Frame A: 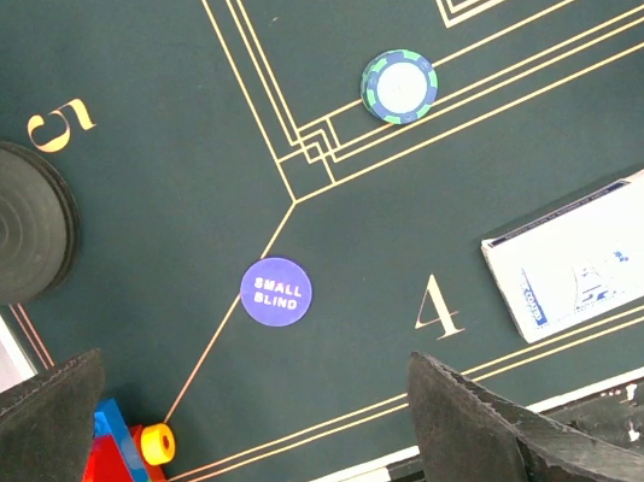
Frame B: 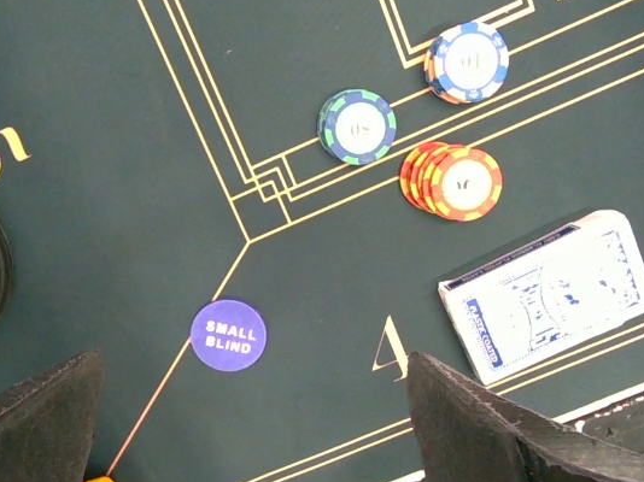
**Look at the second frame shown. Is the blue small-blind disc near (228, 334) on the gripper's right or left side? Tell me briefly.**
Looks like left.

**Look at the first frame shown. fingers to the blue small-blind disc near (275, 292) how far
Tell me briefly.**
About 7.8 inches.

